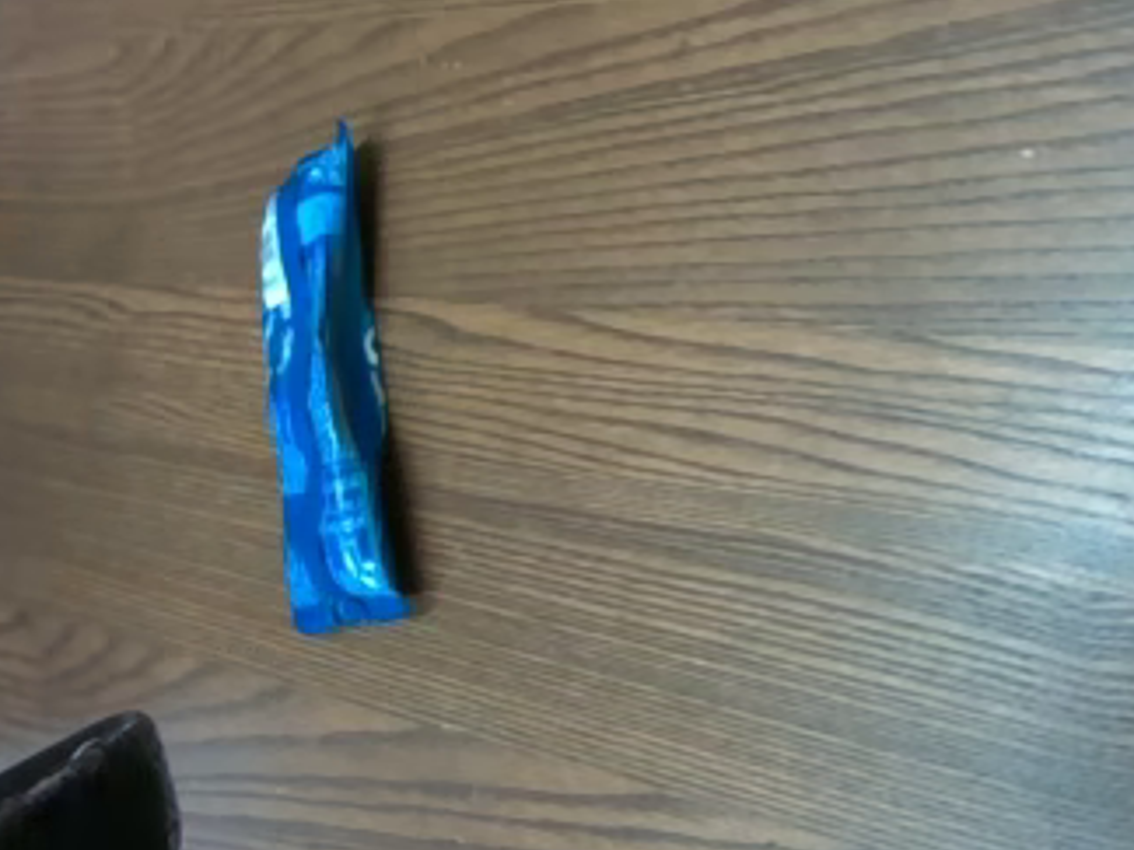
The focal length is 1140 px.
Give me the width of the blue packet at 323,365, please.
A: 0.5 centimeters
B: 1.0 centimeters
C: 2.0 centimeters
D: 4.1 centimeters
D
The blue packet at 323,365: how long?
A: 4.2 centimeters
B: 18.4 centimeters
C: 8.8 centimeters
B
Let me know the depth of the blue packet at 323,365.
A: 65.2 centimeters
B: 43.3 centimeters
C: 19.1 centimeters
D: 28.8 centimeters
B
